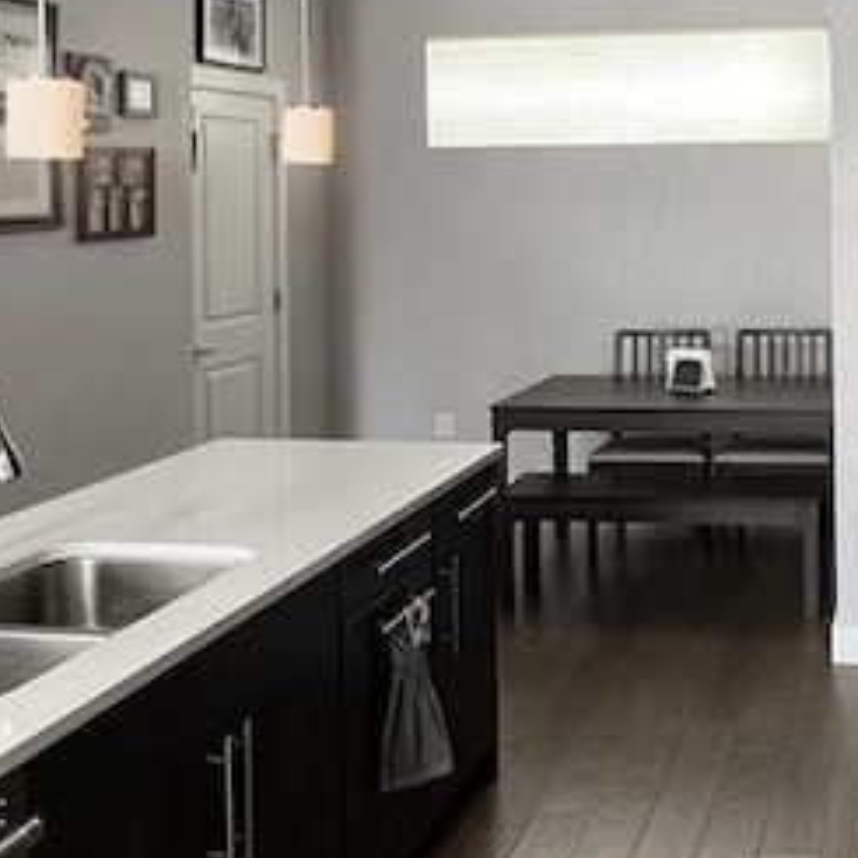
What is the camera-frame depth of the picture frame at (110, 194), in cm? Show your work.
Edges: (115, 146), (115, 243)
Real span across the view ~ 29.7 cm
Apparent span = 243 - 146 = 97 px
Focal length ~ 1930 px
Distance from the camera = focal length * real span / apparent span = 1930 * 29.7 / 97 = 590.9 cm
